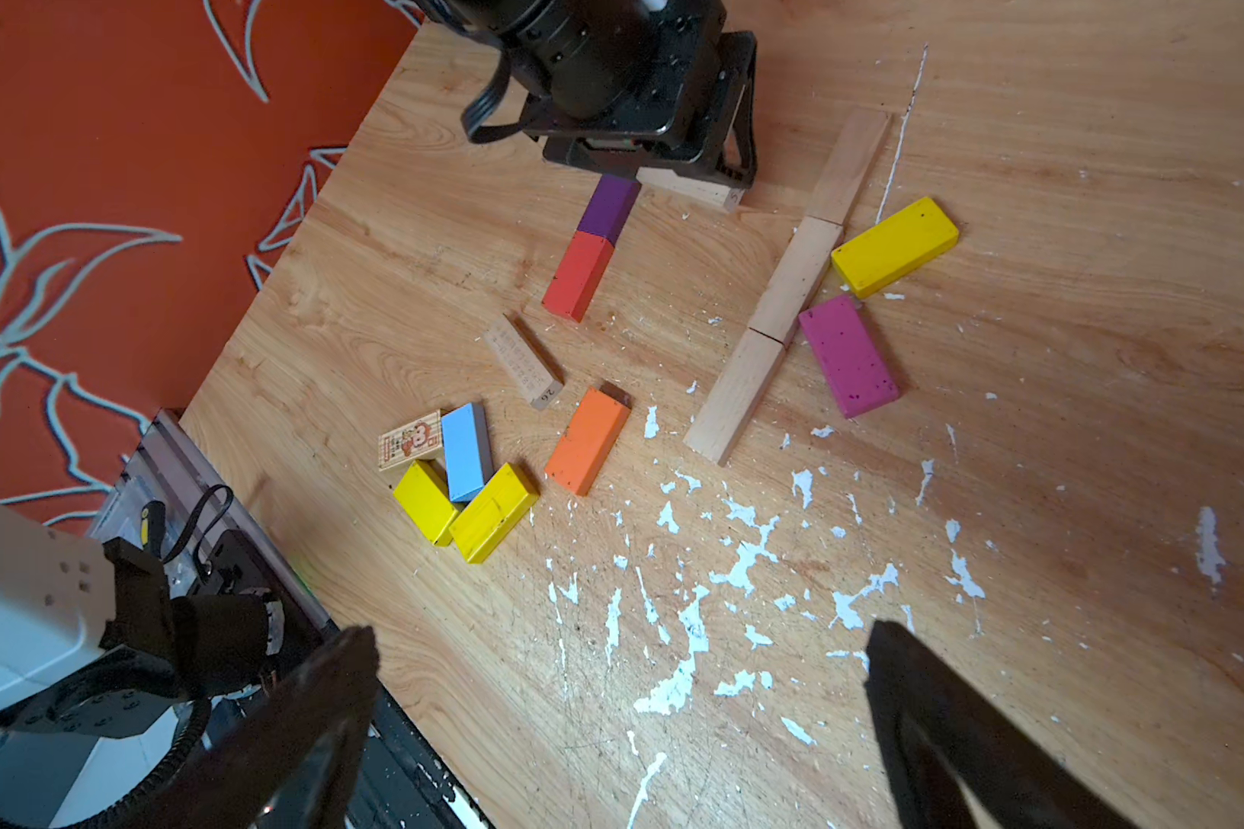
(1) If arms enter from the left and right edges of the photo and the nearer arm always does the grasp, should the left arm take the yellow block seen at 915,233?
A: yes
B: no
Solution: B
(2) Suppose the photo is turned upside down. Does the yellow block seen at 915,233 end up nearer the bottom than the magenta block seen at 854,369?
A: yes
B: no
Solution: A
